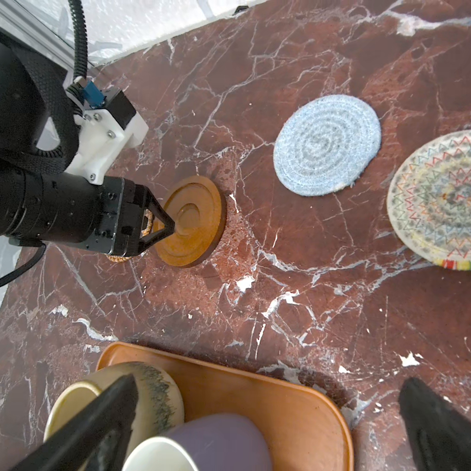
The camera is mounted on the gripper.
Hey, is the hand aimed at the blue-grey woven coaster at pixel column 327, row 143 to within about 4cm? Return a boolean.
false
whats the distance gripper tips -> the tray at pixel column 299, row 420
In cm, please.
Distance from the claw tips to the tray at pixel column 299, row 420 is estimated at 15.6cm.
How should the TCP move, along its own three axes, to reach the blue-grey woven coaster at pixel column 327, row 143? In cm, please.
Measured from the fingertips in the end effector's frame, the blue-grey woven coaster at pixel column 327, row 143 lies 6.7cm right, 4.7cm up and 21.6cm forward.
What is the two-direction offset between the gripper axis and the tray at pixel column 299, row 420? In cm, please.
In the gripper frame, pointing the fingers straight at the tray at pixel column 299, row 420 calls for a shift of 3.1cm right and 13.6cm down.
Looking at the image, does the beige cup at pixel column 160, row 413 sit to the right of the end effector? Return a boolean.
false
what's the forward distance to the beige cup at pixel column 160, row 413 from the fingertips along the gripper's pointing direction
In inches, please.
Along the tool axis, the beige cup at pixel column 160, row 413 sits beyond the tool tip by 3.0in.
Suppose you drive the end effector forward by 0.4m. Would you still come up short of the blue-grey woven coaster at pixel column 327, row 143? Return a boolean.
false
